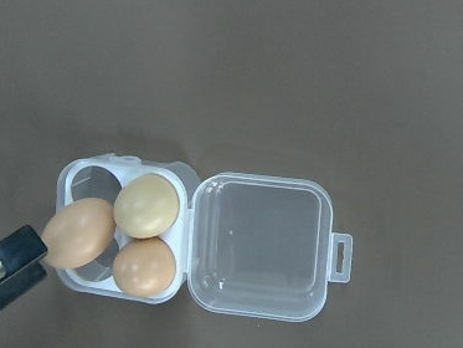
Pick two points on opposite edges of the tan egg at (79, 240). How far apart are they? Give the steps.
True size ≈ 4.4 cm
Edges: (75, 201), (82, 264)
Size in pixels = sqrt((82 - 75)^2 + (264 - 201)^2) = 63 px
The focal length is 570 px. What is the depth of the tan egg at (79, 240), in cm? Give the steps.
Depth = focal length * true size / size in pixels = 570 * 4.4 / 63 = 39.8 cm
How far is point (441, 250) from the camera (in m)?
0.416
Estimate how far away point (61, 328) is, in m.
0.479
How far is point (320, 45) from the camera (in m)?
0.417
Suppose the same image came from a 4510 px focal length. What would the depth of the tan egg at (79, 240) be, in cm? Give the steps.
Depth = focal length * true size / size in pixels = 4510 * 4.4 / 63 = 315.0 cm
